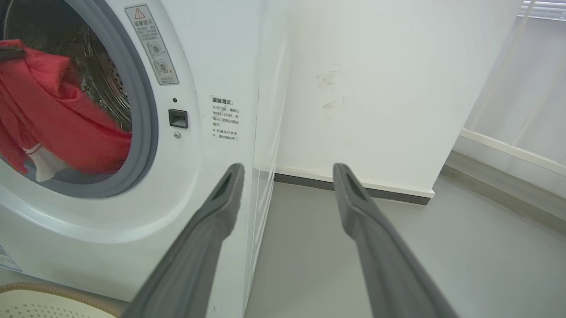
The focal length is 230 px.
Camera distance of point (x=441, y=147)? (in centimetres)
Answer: Around 85.7 cm.
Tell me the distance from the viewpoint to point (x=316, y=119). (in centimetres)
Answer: I'd estimate 86.6 cm.
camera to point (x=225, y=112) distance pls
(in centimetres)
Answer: Its depth is about 25.0 cm.
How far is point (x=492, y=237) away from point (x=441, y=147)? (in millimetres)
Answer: Straight line: 421 mm.
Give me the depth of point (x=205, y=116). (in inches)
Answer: The camera is 10.0 in from point (x=205, y=116).
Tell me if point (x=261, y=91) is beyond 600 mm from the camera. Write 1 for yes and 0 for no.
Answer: 0
